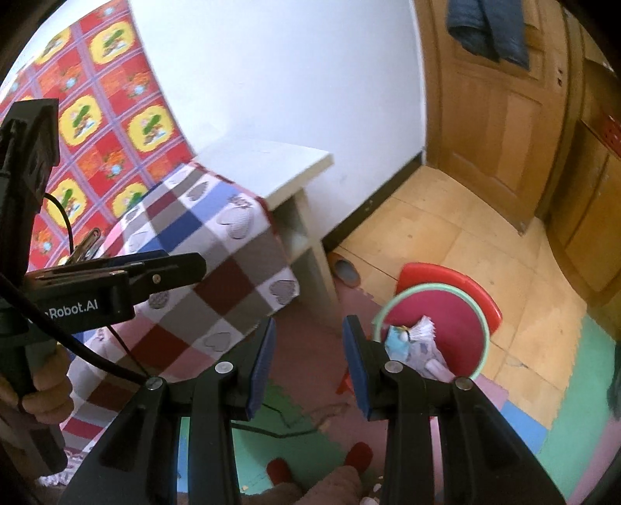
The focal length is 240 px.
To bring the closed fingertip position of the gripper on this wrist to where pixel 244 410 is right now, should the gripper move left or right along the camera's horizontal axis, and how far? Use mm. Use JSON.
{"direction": "left", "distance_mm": 22}

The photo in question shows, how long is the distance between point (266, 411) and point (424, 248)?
1056mm

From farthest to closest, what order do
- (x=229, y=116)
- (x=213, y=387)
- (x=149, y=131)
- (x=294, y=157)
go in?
(x=229, y=116), (x=149, y=131), (x=294, y=157), (x=213, y=387)

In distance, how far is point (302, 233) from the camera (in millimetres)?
481

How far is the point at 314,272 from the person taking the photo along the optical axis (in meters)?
0.607

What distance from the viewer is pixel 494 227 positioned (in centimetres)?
106.6

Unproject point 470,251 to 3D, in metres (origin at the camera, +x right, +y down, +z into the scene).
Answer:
(0.817, -0.046, 1.028)

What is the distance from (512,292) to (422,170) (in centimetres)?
105.6

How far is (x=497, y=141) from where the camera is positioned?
0.873m

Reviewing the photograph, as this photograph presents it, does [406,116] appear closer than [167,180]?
No

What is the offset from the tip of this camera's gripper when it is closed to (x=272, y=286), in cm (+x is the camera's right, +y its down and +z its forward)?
(-6.5, 0.6, 26.0)

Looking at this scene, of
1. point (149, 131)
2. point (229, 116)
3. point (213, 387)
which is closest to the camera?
point (213, 387)

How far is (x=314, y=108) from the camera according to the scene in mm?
749

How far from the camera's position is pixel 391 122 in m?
1.083

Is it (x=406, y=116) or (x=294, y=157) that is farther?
(x=406, y=116)

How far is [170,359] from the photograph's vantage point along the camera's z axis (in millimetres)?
314

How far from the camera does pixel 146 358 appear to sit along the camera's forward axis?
279mm

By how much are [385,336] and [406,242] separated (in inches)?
29.86

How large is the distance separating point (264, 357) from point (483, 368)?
100.8 centimetres

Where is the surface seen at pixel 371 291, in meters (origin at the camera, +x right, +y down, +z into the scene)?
(0.272, 0.141, 1.046)

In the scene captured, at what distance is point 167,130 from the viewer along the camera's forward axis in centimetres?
46.7

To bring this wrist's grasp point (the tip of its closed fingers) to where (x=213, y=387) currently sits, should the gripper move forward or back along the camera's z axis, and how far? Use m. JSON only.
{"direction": "back", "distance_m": 0.065}

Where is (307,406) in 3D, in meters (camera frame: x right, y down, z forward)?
(-0.015, 0.561, 0.794)

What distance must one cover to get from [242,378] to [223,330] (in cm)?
32.6

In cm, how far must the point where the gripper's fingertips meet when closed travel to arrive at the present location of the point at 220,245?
21.8

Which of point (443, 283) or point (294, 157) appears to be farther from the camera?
point (443, 283)

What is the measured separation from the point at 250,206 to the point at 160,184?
1.222 ft
